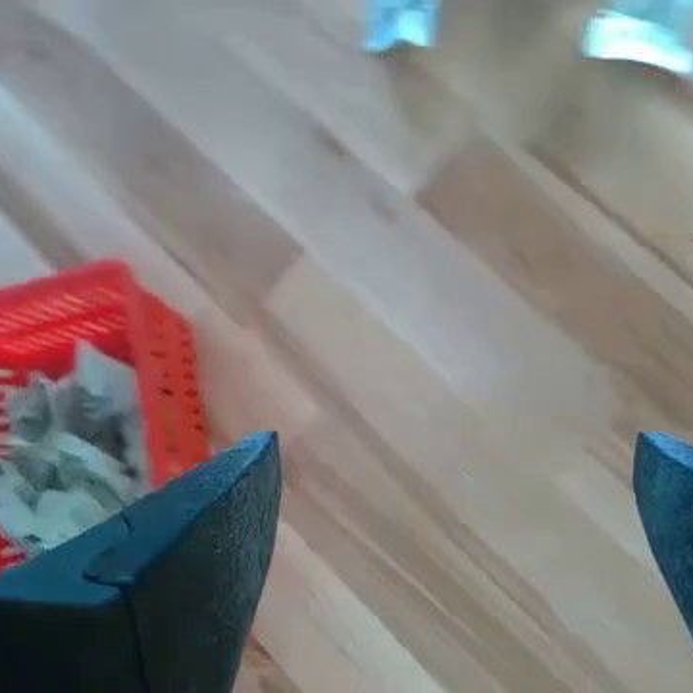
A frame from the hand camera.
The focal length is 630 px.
(1) Looking across the image horizontally, which side of the stray sachet located at 638,31 are the gripper fingers on?
Solution: left
(2) Would the gripper fingertips undershoot the stray sachet located at 638,31 given a forward move of 8 cm?
Solution: Yes.
